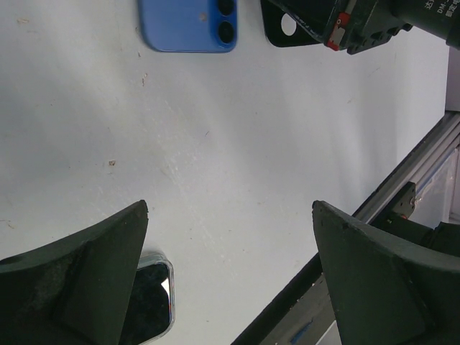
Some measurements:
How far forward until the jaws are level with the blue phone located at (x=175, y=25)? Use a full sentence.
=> The approach depth from the fingertips to the blue phone located at (x=175, y=25) is about 10.5 cm.
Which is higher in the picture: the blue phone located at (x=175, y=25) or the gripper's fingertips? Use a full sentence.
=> In the picture, the blue phone located at (x=175, y=25) appears higher than the gripper's fingertips.
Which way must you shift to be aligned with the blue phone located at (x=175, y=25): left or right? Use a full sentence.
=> The blue phone located at (x=175, y=25) lies to the gripper's left.
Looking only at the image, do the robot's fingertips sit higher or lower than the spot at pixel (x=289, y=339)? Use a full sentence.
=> In the image, the robot's fingertips appear higher than the spot at pixel (x=289, y=339).
